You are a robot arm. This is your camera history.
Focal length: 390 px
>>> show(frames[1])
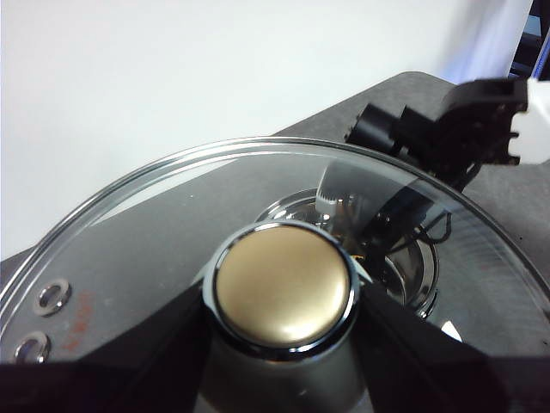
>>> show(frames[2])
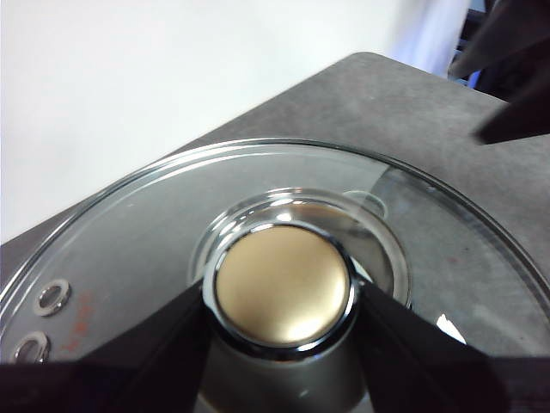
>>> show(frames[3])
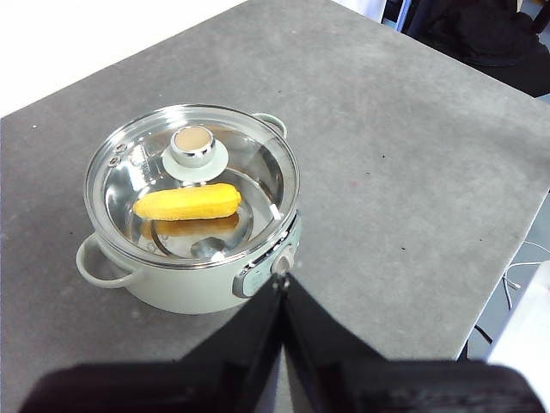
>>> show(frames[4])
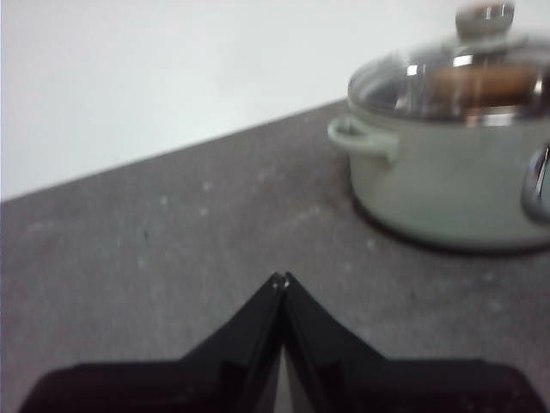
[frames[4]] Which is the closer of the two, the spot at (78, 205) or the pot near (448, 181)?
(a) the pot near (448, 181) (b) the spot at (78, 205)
a

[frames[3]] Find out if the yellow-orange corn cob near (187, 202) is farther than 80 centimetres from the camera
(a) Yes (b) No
b

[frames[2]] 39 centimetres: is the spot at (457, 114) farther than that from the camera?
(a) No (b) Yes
b

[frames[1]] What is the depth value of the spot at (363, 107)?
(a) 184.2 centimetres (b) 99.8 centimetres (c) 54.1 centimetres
b

